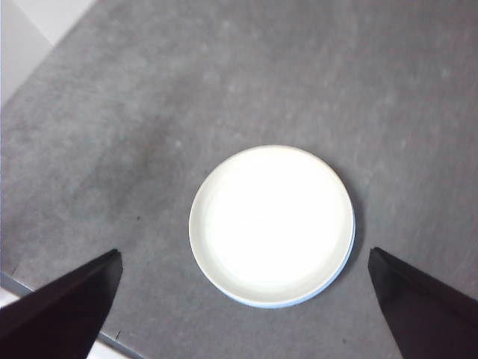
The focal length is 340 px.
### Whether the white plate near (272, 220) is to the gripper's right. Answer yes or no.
Yes.

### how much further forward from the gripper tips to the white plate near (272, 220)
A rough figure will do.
0.29 meters.

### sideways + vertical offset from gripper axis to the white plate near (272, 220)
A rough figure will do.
0.04 meters to the right / 0.14 meters down.

